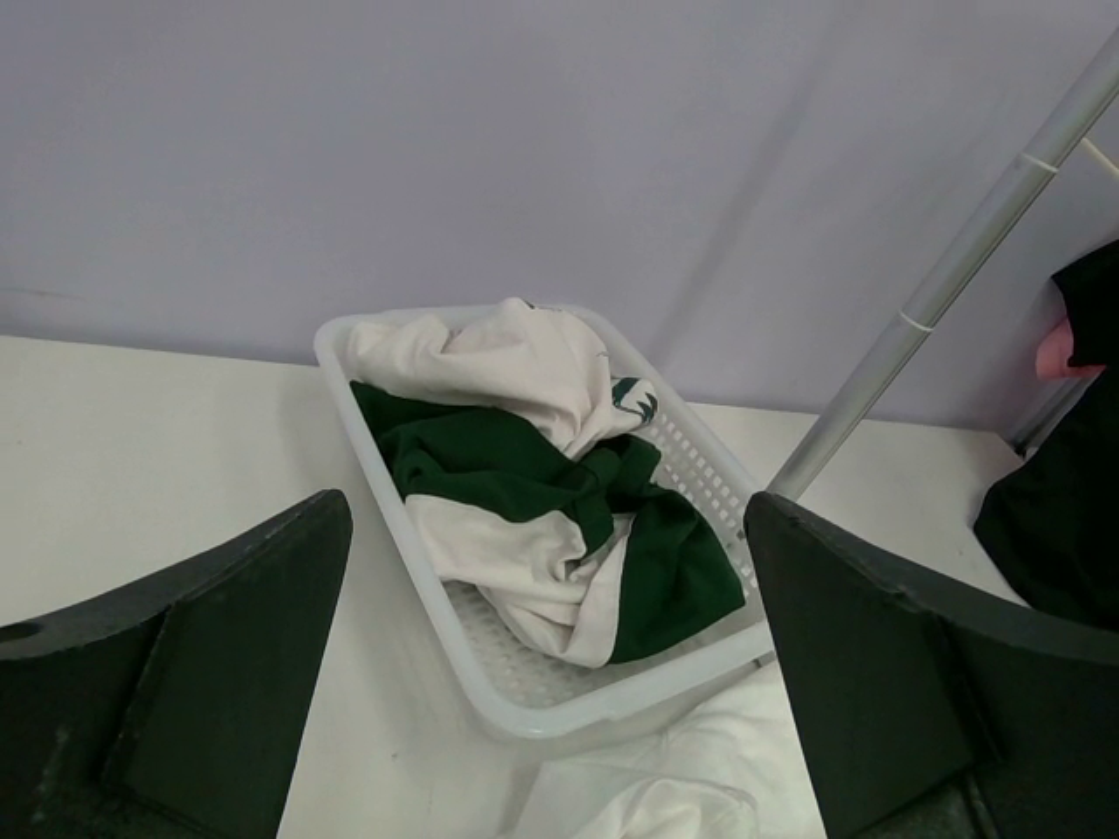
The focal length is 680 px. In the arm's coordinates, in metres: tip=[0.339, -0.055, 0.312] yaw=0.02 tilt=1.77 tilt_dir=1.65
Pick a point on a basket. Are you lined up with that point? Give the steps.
Basket: pixel (712, 479)
Where the gripper would land, going straight down: below the image
Offset right in the image ≈ 0.173 m
Offset up in the image ≈ 0.278 m
Image right, in the arm's axes = (cos(yaw), sin(yaw)) = (cos(0.02), sin(0.02)) = (1.000, 0.020)
Image up, in the arm's axes = (-sin(yaw), cos(yaw)) = (-0.020, 1.000)
Move = offset right × image right + offset up × image up = 0.173 × (1.000, 0.020) + 0.278 × (-0.020, 1.000) = (0.167, 0.281) m
New position = tip + move = (0.339, -0.055) + (0.167, 0.281) = (0.506, 0.226) m
Length of the move = √(0.167² + 0.281²) = 0.327 m
Lined up (within 0.02 m)? 0.327 ≥ 0.02, so no
